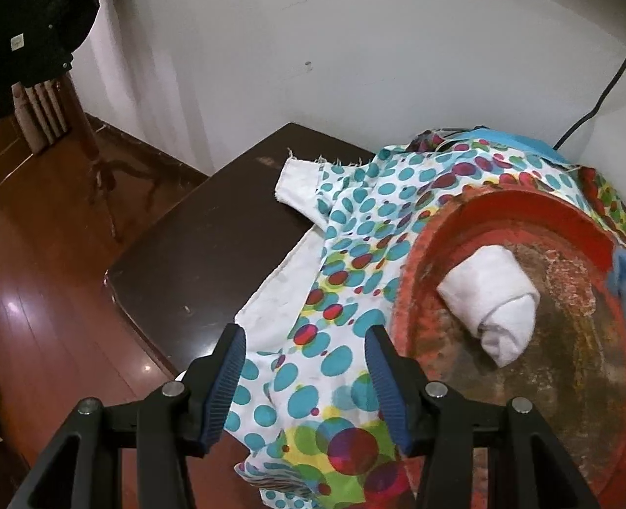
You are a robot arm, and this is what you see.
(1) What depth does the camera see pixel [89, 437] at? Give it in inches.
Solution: 1.9 inches.
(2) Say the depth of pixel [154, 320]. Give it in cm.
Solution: 33.9 centimeters.
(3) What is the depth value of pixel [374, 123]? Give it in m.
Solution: 0.506 meters.
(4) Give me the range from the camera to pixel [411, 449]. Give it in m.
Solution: 0.063 meters.
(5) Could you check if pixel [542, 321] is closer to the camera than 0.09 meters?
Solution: Nope.
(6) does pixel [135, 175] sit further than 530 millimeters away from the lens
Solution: Yep.
